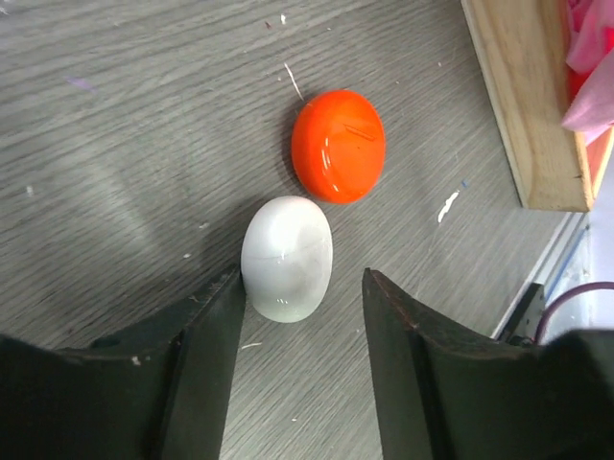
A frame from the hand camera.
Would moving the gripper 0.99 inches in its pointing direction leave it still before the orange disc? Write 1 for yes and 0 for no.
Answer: 1
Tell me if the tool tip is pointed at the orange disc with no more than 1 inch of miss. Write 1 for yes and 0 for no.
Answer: 0
